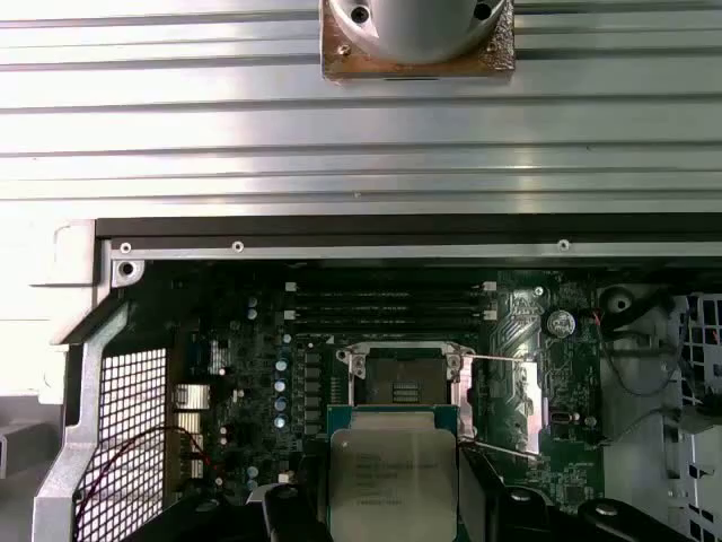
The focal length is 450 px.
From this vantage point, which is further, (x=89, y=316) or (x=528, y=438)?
(x=528, y=438)

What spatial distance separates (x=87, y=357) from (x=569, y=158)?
1.179ft

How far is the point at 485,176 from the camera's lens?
1.188 feet

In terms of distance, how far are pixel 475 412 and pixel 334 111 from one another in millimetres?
264

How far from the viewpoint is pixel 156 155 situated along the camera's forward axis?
1.238 ft

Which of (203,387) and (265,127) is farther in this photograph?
(265,127)

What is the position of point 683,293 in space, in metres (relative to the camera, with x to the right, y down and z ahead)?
(0.241, 0.012, 0.330)

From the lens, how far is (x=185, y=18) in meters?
0.384

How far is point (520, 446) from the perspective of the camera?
1.064 ft

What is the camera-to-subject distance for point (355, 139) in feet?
1.213

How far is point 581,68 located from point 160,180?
0.362m

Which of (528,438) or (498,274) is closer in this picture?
(528,438)

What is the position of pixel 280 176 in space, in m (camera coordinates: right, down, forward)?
(-0.066, -0.083, 0.371)

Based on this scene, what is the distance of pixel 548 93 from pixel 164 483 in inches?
16.25

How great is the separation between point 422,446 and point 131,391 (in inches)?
7.53

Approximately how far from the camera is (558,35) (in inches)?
14.43

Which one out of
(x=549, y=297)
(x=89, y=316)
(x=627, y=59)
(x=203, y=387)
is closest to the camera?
(x=89, y=316)

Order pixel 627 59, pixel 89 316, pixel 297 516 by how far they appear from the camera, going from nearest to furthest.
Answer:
pixel 297 516 < pixel 89 316 < pixel 627 59

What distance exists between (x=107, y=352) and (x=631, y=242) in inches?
9.57

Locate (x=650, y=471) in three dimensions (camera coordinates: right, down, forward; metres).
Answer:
(0.219, 0.147, 0.334)

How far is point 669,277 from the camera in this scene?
34.5cm

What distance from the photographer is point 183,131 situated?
377mm

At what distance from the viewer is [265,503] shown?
9.9cm
